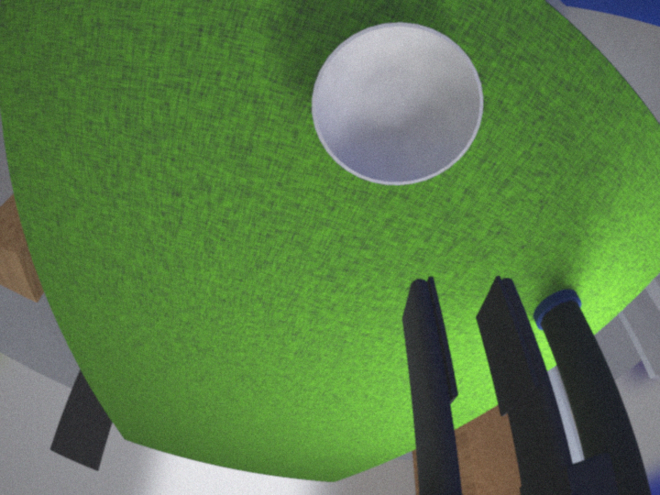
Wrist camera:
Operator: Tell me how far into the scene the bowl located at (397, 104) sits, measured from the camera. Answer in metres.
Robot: 0.28 m
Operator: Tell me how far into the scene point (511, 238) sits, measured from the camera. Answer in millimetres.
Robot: 381 mm
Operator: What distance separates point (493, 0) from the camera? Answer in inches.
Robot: 8 in
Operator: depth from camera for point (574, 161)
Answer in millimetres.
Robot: 304 mm
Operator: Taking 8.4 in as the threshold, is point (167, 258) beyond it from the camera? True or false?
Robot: True
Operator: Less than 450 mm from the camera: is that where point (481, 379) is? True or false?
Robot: False
